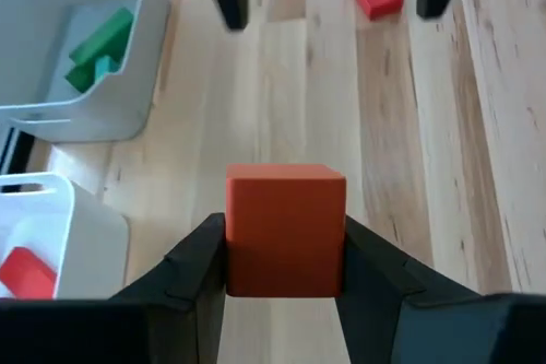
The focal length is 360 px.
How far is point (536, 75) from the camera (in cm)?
26.4
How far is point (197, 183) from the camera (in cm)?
30.0
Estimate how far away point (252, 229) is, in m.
0.091
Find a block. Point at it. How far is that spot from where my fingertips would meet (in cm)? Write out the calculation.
Where the fingertips would meet: pixel (278, 232), depth: about 11.0 cm
Block: pixel (285, 198), depth: about 9.1 cm
Ahead = object depth - fingertip depth = 9.1 - 11.0 = -1.9 cm
Right of the fingertips: about 0.0 cm
Down from the fingertips: about -1.2 cm
Total distance = sqrt(ahead^2 + right^2 + down^2) = sqrt((-1.9)^2 + 0.0^2 + (-1.2)^2) = 2.2 cm
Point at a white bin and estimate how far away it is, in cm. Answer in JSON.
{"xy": [52, 4], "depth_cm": 38.5}
